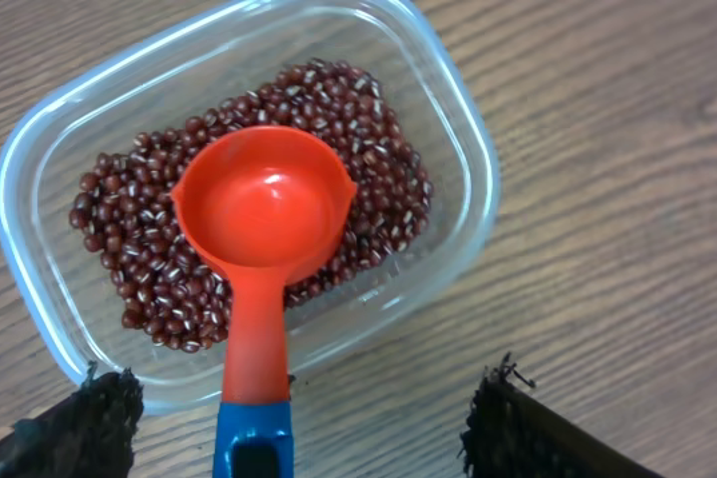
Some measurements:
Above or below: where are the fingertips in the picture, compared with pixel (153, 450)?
above
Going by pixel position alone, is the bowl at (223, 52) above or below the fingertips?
above
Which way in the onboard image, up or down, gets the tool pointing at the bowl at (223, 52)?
up
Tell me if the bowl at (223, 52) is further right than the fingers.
no
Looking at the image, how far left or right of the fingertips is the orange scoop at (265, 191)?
1.9 centimeters to the left
